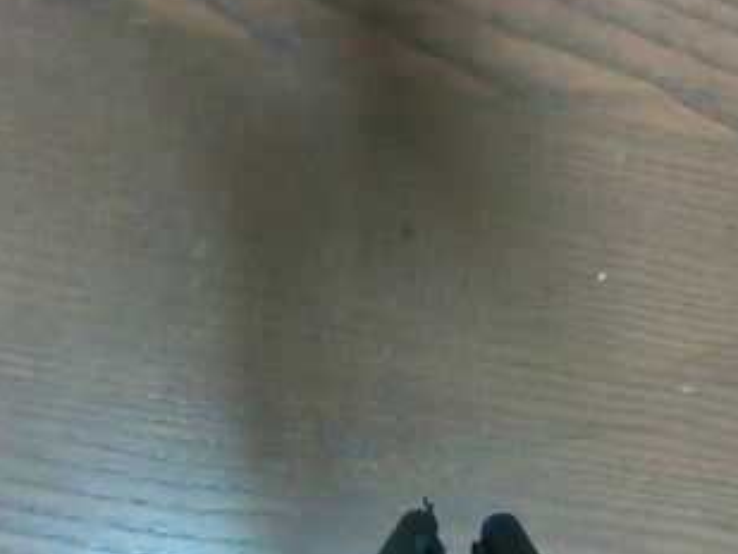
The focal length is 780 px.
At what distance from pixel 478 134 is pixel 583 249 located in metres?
0.05

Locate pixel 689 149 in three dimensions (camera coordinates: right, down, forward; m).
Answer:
(0.104, -0.042, 0.242)

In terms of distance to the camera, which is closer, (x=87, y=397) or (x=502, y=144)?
(x=87, y=397)

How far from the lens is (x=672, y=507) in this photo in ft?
0.73

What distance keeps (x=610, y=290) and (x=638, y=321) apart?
13mm

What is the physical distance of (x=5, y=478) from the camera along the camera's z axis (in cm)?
20.9

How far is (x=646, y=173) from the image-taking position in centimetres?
23.9

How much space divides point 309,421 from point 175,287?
52 mm

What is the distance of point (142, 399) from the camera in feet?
0.71

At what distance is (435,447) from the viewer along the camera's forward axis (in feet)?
0.72

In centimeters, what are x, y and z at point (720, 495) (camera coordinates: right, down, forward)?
(10.8, 6.7, 22.6)

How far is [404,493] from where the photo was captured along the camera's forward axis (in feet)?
0.71

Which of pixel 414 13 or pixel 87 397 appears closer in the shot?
pixel 87 397

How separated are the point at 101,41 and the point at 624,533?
207mm

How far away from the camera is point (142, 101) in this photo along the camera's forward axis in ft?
0.75

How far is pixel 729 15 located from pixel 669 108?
0.139ft

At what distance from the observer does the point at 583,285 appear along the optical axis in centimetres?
23.2

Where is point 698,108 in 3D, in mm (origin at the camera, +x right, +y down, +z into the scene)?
(108, -55, 244)

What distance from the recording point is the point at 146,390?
216mm

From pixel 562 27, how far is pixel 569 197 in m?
0.06
